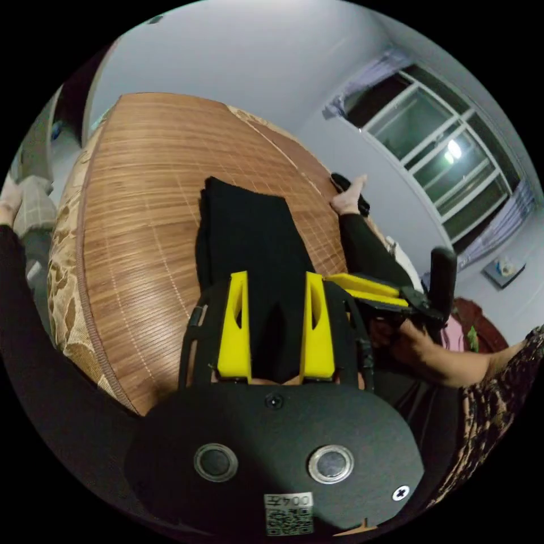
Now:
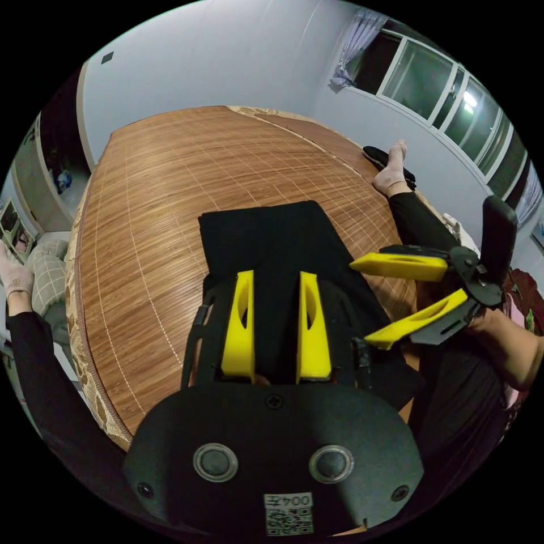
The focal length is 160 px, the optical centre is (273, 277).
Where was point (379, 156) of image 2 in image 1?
[343, 183]
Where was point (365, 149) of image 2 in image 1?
[332, 175]
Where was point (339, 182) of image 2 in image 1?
[301, 193]
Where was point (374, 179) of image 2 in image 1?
[332, 199]
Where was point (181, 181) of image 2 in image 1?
[183, 157]
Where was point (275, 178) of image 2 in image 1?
[254, 177]
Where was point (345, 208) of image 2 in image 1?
[301, 212]
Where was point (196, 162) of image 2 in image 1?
[196, 147]
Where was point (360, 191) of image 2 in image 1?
[316, 204]
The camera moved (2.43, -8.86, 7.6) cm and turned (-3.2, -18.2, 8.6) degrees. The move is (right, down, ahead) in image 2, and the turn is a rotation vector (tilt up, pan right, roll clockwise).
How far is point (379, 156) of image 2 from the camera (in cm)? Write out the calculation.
Match in image 1: (343, 183)
Lens distortion: too large to triangulate
Estimated depth ≈ 67.0 cm
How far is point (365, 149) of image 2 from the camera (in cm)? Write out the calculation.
Match in image 1: (332, 175)
Lens distortion: too large to triangulate
Estimated depth ≈ 74.0 cm
